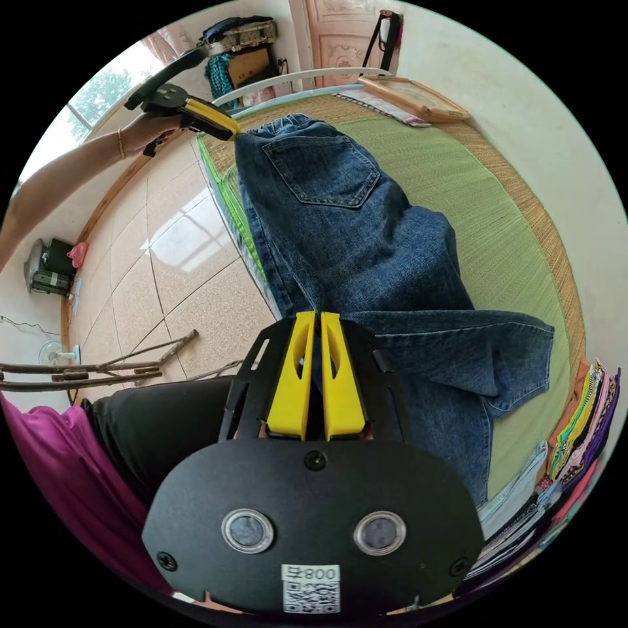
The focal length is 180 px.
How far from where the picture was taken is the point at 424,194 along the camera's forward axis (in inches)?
12.43

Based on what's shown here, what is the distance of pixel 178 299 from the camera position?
2.845ft

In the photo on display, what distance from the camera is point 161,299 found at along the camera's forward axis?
876 mm

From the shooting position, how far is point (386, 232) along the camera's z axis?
0.831 ft

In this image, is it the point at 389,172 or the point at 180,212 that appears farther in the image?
the point at 180,212

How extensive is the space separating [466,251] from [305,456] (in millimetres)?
453

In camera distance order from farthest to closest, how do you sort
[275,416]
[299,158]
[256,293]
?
[256,293]
[299,158]
[275,416]

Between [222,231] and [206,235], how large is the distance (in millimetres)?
107

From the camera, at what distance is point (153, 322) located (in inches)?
34.16

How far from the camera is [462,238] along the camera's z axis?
0.987 feet

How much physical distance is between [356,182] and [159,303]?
120.0cm

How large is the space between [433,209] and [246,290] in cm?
80.6

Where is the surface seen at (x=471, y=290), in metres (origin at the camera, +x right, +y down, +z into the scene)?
(0.313, -0.061, 0.289)

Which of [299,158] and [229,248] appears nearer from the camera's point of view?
[299,158]

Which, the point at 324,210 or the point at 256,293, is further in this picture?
the point at 256,293

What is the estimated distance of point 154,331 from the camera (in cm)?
86.3

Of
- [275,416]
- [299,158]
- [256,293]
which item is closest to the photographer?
[275,416]

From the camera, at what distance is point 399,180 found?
32.2cm

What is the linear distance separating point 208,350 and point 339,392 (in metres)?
0.961

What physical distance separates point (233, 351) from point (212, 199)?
0.932 m

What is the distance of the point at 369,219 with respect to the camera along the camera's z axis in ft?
0.864

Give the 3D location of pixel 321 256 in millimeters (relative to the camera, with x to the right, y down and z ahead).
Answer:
(8, -99, 272)

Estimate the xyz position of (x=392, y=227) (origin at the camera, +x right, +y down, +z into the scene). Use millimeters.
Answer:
(120, -147, 256)
